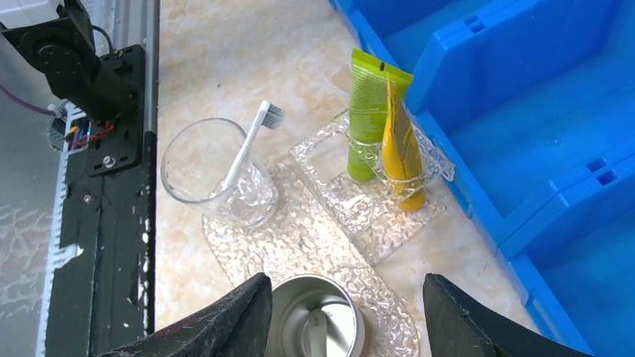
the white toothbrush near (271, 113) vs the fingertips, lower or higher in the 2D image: higher
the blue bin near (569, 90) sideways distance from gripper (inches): 8 right
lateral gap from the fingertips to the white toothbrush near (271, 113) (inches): 2 left
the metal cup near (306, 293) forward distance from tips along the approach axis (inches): 3
